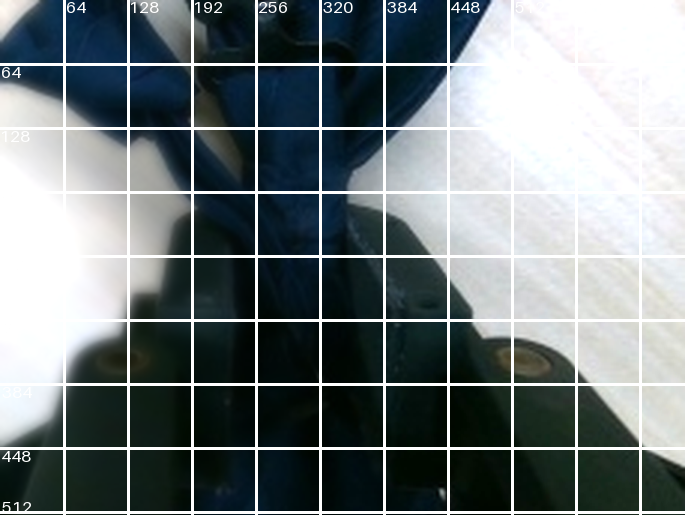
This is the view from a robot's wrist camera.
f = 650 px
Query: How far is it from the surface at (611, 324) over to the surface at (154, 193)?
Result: around 89 mm
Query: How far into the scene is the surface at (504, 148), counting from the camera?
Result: around 127 mm
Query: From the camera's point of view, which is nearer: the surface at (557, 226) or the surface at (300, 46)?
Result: the surface at (300, 46)
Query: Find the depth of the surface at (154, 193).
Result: around 114 mm
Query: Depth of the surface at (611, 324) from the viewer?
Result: around 134 mm
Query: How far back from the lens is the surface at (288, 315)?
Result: around 89 mm
